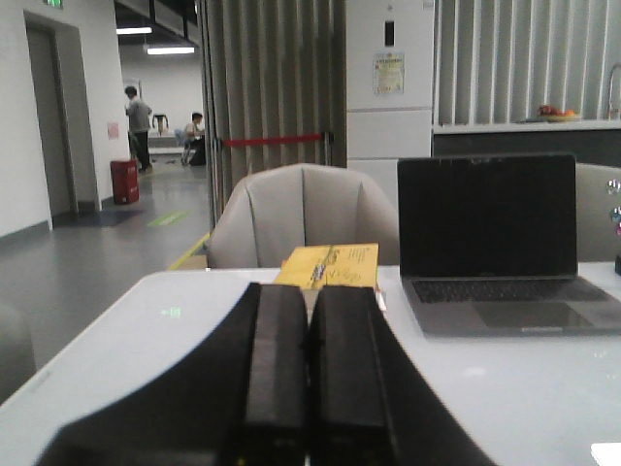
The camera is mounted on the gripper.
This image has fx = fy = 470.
<question>Would the spot at (x=522, y=397) be farther from the viewpoint than the spot at (x=356, y=300)?</question>
<answer>Yes.</answer>
<question>Is the distance from the camera to the spot at (x=498, y=424) greater than the distance to the spot at (x=380, y=193)?</question>
<answer>No.</answer>
<question>How much more distant than the spot at (x=509, y=412) is the spot at (x=490, y=220)? No need to be exact.</question>
<answer>About 36 cm further away.</answer>
<question>Guess how far the spot at (x=534, y=401) is from the lens. No need to be exact.</question>
<answer>It's 48 cm away.</answer>
<question>What distance is there between the spot at (x=509, y=412) and the spot at (x=380, y=193)? No need to be exact.</question>
<answer>Somewhere around 76 cm.</answer>
